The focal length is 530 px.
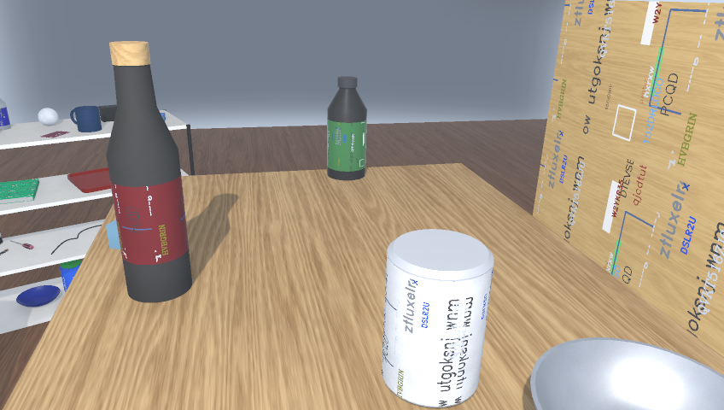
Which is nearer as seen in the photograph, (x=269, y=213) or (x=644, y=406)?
(x=644, y=406)

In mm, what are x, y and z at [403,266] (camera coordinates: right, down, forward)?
(27, 40, 351)

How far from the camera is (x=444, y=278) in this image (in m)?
0.339

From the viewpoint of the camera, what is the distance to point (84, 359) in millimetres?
421

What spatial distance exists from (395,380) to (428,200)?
41.4 centimetres

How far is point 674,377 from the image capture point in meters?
0.376

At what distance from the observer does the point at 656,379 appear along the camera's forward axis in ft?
1.248

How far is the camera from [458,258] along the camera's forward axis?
1.174ft

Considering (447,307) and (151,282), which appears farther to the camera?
(151,282)

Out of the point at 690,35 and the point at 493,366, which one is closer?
the point at 493,366

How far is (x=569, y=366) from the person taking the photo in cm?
38.4

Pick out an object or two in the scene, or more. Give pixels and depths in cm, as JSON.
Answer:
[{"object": "bottle", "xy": [347, 132], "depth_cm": 81.2}, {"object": "can", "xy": [435, 316], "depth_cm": 34.9}]

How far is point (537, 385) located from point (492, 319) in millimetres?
138

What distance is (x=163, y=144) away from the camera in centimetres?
46.2

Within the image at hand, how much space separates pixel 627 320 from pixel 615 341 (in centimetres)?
11.6

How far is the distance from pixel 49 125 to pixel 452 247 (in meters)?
2.064

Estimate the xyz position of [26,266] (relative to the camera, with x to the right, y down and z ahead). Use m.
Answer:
(-1.208, 0.219, 1.921)

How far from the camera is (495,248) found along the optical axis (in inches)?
24.59
